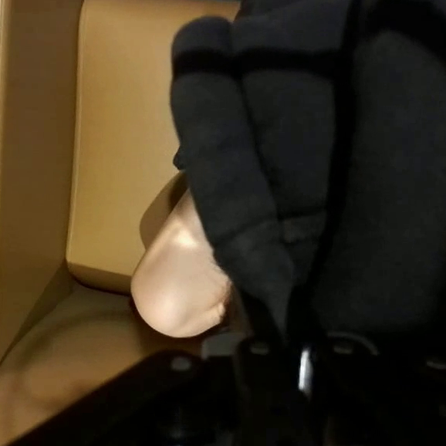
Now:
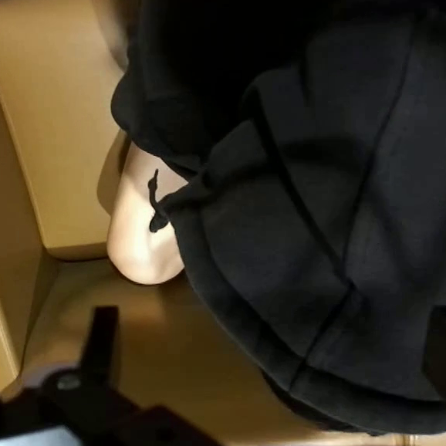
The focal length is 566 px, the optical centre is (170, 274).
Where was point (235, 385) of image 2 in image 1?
out of view
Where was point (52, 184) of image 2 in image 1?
[98, 197]
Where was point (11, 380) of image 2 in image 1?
out of view
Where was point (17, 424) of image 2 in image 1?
on the gripper
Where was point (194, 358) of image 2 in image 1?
hidden
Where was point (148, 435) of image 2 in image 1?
on the gripper
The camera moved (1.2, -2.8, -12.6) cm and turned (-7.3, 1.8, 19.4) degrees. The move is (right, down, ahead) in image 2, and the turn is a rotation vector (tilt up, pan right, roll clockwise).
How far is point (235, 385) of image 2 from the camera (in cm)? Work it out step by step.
In image 1: out of view, so can't triangulate
Depth ~ 84.3 cm
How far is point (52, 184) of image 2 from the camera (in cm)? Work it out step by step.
In image 1: (98, 197)
Lens distortion: small
With the camera's turn undone = (98, 197) rotated by (7.3, -1.8, -19.4) degrees = (44, 155)
Parallax in y = 155 - 184 = -29 px
Pixels from centre = 155 - 274 = -119 px
Depth = (focal length * move down - pixels from centre * move ahead) / parallax = (566 * (-2.8) - (-119) * (-12.6)) / (-29) = (-1584.8 - 1499.4) / (-29) = -3084.2 / (-29) = 106.4 cm
